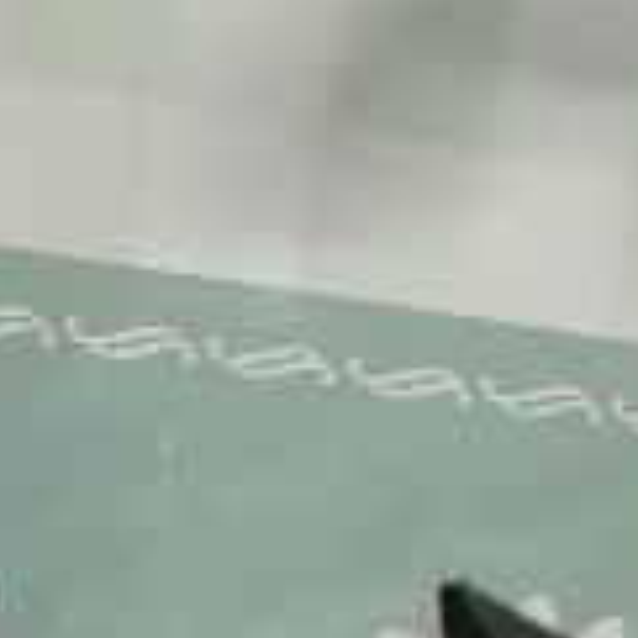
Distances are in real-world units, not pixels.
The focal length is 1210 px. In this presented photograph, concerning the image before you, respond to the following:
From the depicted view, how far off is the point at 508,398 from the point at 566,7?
0.317ft

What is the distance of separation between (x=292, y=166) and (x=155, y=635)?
0.13 meters

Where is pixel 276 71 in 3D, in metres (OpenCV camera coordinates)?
(-0.010, -0.059, 0.289)

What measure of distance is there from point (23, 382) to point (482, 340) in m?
0.12

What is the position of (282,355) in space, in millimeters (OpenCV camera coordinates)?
(-9, 9, 306)

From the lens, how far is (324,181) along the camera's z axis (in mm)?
297

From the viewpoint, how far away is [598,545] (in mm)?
330

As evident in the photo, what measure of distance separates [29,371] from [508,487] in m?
0.13

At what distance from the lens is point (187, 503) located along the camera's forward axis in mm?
312

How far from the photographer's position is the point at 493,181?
0.30m

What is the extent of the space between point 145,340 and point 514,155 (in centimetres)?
10.1

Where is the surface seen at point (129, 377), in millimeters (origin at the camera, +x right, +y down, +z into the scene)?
(-48, 15, 301)

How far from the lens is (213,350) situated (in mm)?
303

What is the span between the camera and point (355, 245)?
0.992ft

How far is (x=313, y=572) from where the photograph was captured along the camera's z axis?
321mm

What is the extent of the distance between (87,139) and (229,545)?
111mm

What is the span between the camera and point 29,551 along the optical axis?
0.31 m

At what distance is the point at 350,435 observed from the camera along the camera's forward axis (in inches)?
12.35
